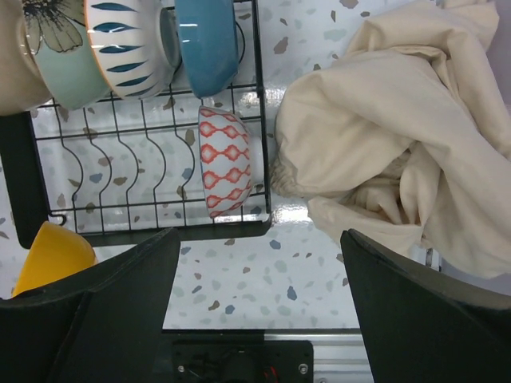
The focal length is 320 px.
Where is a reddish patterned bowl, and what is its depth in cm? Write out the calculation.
Position in the image: (231, 153)
Edges: (228, 112), (235, 209)
Size in pixels = sqrt((235 - 228)**2 + (209 - 112)**2) = 97 px
True size ~ 9.4 cm
Distance from the camera = focal length * true size / size in pixels = 320 * 9.4 / 97 = 31.0 cm
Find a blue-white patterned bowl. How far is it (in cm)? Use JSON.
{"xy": [132, 33], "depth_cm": 26.4}
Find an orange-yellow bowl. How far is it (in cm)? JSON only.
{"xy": [59, 254], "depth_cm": 23.1}
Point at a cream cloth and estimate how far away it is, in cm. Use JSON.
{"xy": [386, 153], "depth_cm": 30.9}
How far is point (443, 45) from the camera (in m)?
0.30
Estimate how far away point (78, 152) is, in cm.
39.9
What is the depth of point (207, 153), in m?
0.27
